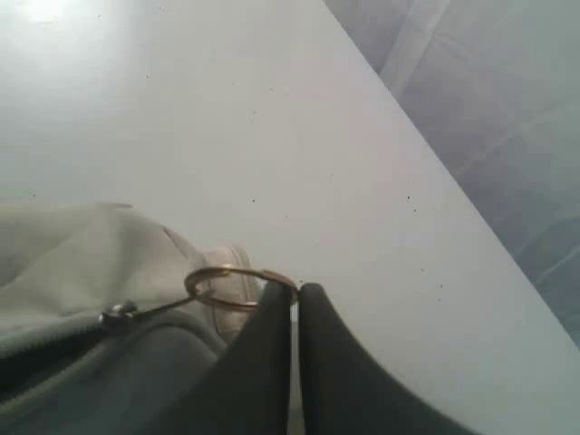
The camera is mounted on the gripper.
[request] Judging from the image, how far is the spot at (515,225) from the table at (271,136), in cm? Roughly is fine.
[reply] Roughly 30 centimetres.
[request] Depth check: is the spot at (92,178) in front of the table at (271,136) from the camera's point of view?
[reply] Yes.
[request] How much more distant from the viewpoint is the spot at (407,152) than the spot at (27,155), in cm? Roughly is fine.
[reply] That's about 13 centimetres.
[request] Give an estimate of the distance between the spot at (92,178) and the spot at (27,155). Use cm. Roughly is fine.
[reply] ~6 centimetres
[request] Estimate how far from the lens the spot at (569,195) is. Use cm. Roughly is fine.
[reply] It's roughly 46 centimetres from the lens.
